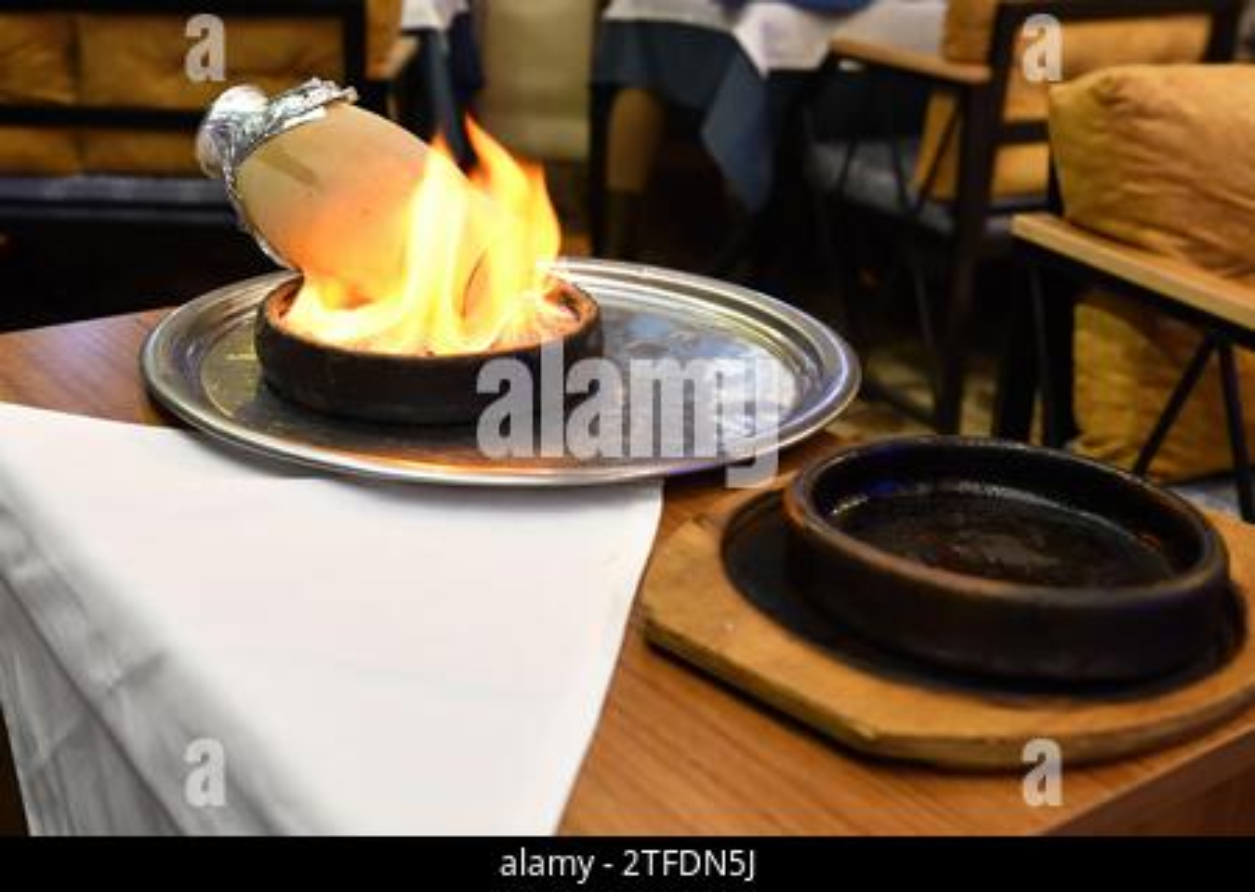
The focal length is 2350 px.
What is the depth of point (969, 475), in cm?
114.0
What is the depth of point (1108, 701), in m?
0.993
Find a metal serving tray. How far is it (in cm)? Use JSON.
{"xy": [634, 327], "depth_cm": 137.1}
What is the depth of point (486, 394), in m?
1.214
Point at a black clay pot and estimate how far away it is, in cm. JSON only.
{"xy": [1008, 561], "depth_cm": 107.3}
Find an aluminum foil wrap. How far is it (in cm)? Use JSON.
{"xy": [255, 129], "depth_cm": 128.1}
